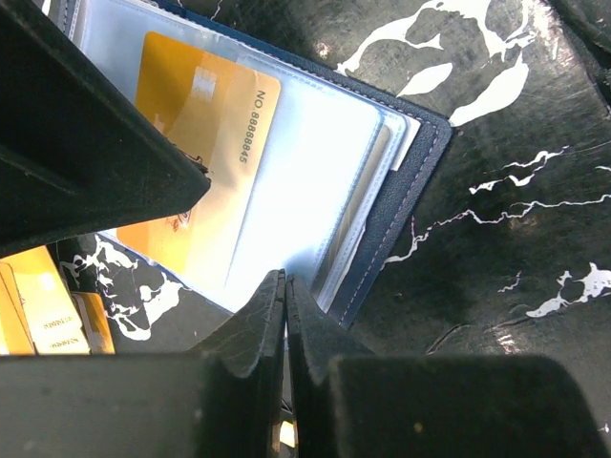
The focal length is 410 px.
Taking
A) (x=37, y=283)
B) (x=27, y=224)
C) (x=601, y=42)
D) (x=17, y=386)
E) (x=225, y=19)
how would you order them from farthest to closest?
(x=37, y=283) → (x=225, y=19) → (x=601, y=42) → (x=27, y=224) → (x=17, y=386)

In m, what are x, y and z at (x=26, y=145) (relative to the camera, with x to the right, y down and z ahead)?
(-0.058, -0.017, 0.083)

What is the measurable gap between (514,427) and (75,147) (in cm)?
9.6

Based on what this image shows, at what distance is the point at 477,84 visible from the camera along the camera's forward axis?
0.122 m

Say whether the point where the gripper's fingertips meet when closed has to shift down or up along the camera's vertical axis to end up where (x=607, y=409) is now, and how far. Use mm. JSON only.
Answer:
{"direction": "down", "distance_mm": 38}

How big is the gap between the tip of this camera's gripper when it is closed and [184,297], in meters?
0.060

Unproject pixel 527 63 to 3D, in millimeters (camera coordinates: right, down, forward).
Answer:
(62, -46, 116)

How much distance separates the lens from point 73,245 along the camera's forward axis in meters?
0.202

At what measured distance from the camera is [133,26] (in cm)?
14.7

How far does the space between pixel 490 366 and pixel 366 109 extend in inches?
4.16

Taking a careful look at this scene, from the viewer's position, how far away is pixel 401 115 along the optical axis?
0.128 meters

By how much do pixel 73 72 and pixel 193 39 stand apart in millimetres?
69

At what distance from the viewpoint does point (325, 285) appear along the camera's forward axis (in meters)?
0.150

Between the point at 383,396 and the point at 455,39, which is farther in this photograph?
the point at 455,39

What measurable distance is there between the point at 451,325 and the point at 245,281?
0.248 feet

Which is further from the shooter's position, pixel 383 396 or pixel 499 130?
pixel 499 130

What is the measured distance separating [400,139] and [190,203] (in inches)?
2.67

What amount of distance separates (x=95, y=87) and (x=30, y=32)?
0.016m

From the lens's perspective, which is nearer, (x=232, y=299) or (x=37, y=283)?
(x=232, y=299)

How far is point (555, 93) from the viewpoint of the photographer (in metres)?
0.116

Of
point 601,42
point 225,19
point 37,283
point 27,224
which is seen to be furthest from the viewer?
point 37,283

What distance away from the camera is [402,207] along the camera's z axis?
13.7cm

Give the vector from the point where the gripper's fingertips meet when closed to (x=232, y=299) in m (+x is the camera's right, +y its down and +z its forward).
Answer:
(-0.021, 0.009, 0.013)

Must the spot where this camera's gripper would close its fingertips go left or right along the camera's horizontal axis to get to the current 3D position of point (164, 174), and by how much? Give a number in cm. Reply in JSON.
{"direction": "left", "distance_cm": 3.1}

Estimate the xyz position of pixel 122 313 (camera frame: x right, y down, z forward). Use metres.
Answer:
(-0.091, 0.042, 0.202)

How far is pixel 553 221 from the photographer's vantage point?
124mm

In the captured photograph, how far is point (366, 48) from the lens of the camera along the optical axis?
130 millimetres
